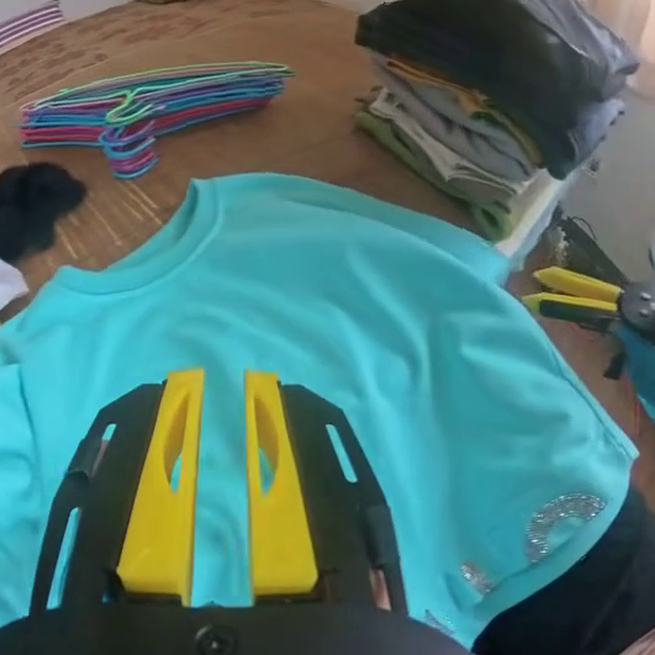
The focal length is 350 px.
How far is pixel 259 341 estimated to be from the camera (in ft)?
1.237

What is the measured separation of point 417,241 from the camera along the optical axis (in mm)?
474

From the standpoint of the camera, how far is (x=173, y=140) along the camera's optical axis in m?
0.583

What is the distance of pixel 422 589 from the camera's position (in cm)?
25.5

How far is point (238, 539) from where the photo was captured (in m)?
0.262

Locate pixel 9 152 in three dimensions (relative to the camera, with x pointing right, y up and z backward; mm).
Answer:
(-706, 458, -533)

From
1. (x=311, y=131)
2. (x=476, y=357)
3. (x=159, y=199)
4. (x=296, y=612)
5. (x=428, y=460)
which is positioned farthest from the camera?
(x=311, y=131)

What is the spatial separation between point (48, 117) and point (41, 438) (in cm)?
68.0

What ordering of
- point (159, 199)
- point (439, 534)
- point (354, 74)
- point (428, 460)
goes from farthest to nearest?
point (354, 74), point (159, 199), point (428, 460), point (439, 534)

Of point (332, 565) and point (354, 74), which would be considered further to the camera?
point (354, 74)

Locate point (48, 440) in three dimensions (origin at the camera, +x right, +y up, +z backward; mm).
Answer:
(-249, -100, -233)

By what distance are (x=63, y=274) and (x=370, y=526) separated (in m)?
0.461

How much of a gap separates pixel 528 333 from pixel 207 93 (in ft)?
2.136

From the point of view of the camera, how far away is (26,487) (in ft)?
0.643

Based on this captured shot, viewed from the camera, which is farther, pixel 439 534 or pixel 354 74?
pixel 354 74

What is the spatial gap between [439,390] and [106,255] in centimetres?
46.7

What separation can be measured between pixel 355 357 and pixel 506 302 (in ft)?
0.721

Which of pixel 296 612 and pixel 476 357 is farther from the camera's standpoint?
pixel 476 357

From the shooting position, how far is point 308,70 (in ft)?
2.755

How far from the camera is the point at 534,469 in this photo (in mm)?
333

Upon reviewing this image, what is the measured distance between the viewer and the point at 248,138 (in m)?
0.610

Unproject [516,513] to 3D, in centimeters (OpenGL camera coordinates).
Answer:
(20.5, -17.8, -30.7)

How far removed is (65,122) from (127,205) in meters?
0.294
